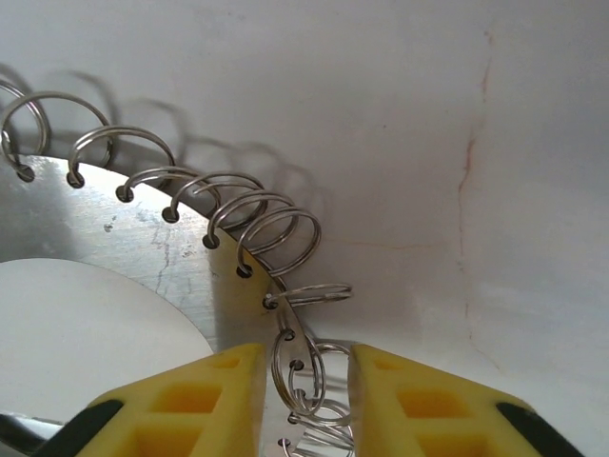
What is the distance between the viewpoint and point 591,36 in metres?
0.083

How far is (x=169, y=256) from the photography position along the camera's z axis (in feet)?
0.315

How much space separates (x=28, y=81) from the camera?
0.088m

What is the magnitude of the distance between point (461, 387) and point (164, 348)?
0.085 m

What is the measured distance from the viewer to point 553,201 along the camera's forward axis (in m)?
0.097

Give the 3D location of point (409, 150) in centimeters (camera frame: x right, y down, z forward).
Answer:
(2.7, -1.9, 9.3)

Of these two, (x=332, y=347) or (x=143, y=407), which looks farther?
(x=332, y=347)

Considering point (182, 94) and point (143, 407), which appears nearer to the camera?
point (143, 407)

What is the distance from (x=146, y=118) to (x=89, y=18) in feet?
0.077

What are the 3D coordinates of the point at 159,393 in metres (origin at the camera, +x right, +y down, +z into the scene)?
(-0.026, 0.030, 0.068)

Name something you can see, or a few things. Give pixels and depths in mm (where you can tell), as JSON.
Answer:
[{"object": "flat metal band", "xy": [143, 234]}, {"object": "keys", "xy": [256, 219], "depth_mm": 97}]

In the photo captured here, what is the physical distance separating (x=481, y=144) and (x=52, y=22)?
0.104m

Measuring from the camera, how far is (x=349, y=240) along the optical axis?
101mm

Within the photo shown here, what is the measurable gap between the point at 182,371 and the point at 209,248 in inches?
1.21

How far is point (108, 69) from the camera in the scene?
86 mm

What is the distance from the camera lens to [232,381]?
72 mm

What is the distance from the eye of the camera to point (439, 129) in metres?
0.091

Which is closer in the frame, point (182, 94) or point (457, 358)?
point (182, 94)
